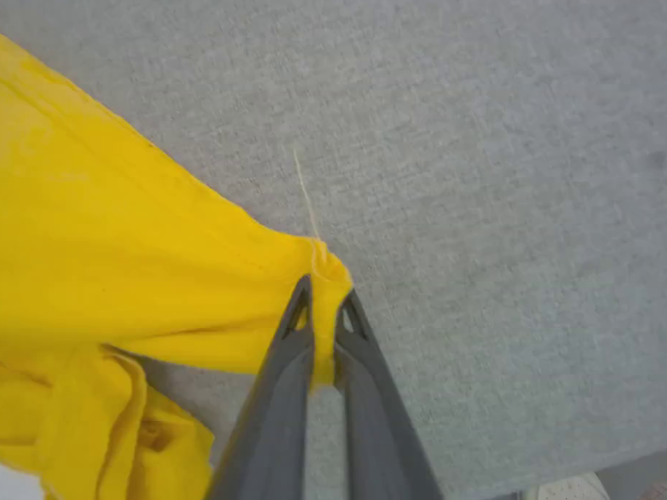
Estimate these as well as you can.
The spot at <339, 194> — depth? Along the camera's viewing axis, the spot at <339, 194> is 14.6 centimeters out.
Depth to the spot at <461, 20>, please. In this image, the depth of the spot at <461, 20> is roughly 14.6 centimeters.
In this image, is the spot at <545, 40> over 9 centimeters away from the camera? yes
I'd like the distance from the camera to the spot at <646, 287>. The spot at <646, 287> has a depth from the camera of 14.2 centimeters.
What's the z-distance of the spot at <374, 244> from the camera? The distance between the lens and the spot at <374, 244> is 14.6 centimeters.
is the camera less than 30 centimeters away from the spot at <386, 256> yes
